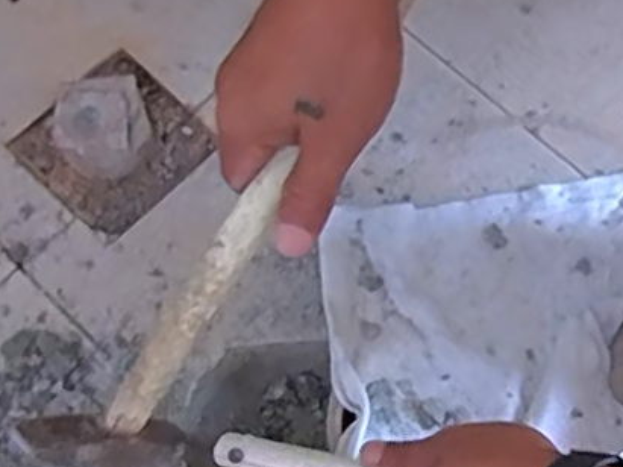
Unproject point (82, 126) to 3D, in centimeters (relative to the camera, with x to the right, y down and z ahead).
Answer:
(-14.0, -6.4, 55.9)

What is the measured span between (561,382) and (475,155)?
163 millimetres

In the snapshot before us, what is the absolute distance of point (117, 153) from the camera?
0.560 metres

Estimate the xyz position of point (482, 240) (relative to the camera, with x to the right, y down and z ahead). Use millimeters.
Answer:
(110, 5, 569)

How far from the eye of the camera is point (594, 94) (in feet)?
2.002

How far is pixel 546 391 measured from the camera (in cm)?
52.5

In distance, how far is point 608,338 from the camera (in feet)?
1.769

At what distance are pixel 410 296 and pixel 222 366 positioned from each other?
0.411ft

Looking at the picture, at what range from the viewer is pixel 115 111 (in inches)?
22.09

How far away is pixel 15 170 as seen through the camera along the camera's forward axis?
1.970 feet

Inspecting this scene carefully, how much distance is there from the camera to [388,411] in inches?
21.06

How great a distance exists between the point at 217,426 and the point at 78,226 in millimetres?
158

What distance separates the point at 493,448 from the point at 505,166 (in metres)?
0.238

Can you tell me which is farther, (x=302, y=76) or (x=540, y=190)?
(x=540, y=190)

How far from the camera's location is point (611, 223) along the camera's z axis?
57.1cm

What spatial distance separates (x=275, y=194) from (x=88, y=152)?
0.588ft

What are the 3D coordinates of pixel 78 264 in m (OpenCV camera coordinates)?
(-0.149, 0.021, 0.573)

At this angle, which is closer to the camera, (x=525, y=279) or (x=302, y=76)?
(x=302, y=76)

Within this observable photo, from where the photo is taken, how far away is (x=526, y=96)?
61.2 cm

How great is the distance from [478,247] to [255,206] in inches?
7.68
